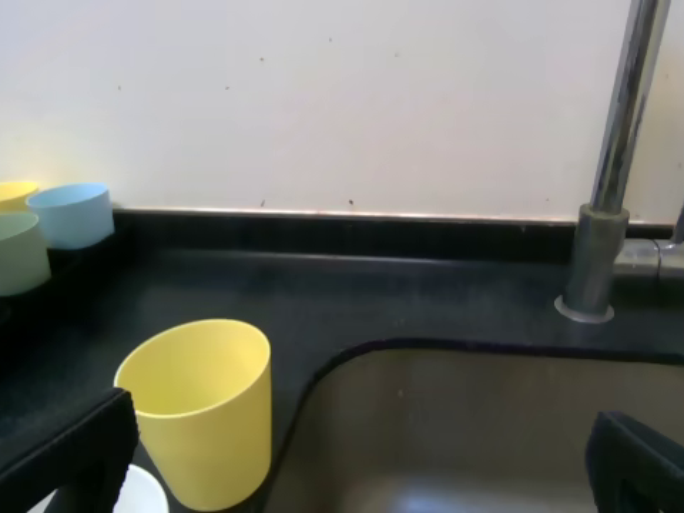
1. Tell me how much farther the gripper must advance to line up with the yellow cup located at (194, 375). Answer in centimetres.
13.7 cm
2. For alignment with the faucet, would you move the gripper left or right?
Right
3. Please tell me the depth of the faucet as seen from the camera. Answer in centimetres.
38.2 cm
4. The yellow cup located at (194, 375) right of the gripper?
No
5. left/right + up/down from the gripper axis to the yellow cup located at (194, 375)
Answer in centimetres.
Left by 10.2 cm and down by 11.8 cm
